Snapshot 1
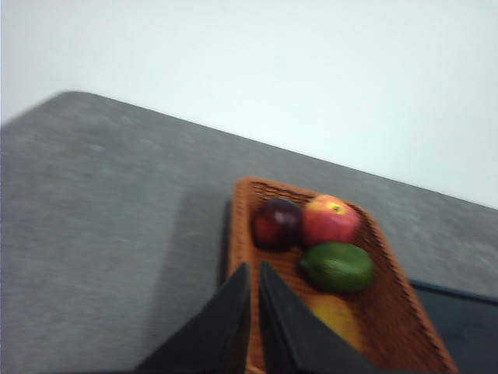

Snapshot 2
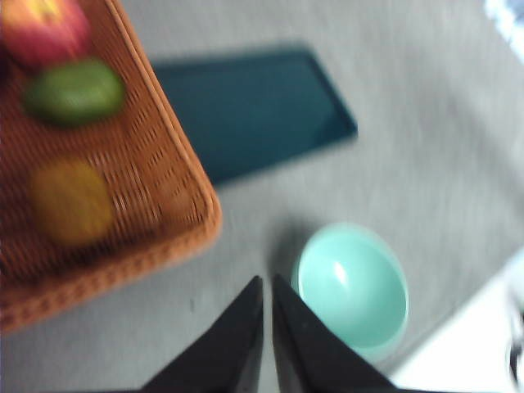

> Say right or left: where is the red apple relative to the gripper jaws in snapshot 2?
Left
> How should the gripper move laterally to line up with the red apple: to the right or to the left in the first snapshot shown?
Right
